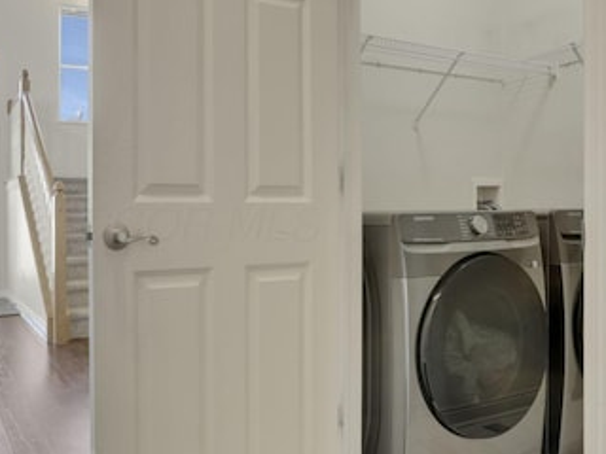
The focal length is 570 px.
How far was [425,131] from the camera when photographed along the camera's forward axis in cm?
307

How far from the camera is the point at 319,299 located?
1804mm

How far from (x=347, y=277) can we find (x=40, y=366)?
263 cm

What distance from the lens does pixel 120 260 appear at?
55.7 inches

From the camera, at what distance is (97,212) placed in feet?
4.53

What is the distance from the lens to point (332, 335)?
1832mm

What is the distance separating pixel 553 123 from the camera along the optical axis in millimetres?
3279

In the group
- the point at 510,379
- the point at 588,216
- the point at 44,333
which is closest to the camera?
the point at 588,216

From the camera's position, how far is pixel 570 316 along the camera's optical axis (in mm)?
2407

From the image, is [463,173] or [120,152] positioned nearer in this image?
[120,152]

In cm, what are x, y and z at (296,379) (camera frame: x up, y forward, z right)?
(-46, 175, -3)

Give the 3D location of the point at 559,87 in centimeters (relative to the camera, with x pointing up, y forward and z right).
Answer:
(73, 325, 130)

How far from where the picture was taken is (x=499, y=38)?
3.39 m

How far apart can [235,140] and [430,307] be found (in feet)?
2.87

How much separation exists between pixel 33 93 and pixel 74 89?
0.56m

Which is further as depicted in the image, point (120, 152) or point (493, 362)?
point (493, 362)

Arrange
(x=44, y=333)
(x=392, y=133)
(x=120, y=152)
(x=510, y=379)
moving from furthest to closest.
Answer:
(x=44, y=333) → (x=392, y=133) → (x=510, y=379) → (x=120, y=152)

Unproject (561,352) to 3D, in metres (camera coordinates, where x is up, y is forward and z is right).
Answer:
(-0.49, 2.42, 0.97)

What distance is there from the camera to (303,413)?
1772mm

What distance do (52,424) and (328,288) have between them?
1.66 meters

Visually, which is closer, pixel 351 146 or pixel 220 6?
pixel 220 6

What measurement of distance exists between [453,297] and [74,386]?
2.24 m

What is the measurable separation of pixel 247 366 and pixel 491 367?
39.0 inches
